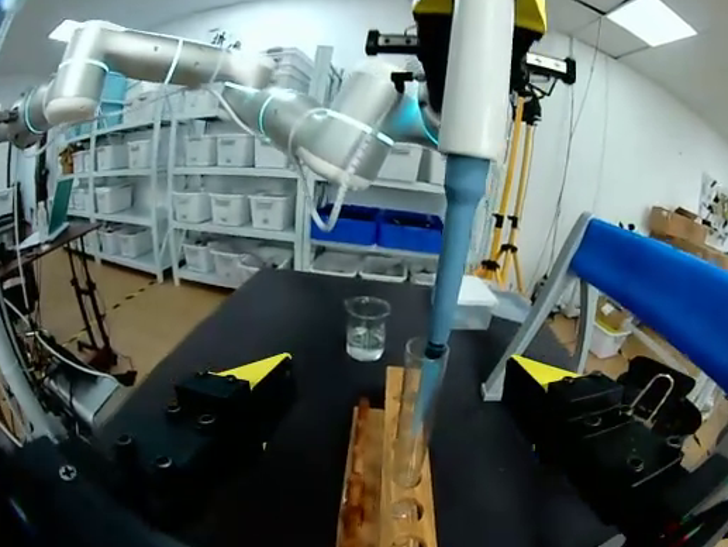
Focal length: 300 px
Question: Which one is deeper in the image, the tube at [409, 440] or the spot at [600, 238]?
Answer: the spot at [600, 238]

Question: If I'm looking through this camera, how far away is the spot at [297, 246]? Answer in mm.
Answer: about 1935 mm

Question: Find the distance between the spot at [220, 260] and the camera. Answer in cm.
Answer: about 203.6 cm

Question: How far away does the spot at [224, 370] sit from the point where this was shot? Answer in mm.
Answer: about 381 mm

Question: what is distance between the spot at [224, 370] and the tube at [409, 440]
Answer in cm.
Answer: about 32.6 cm

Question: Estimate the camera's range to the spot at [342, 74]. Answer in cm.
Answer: about 195.4 cm

